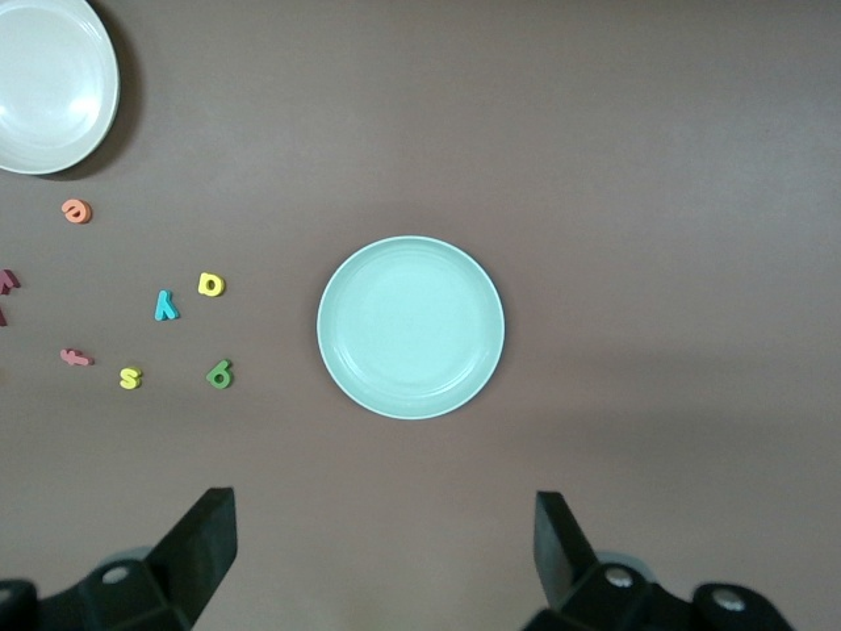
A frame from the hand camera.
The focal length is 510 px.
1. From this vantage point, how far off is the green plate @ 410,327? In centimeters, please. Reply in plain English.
56.0 cm from the camera.
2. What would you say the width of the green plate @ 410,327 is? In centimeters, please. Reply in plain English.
I'd say 20.0 cm.
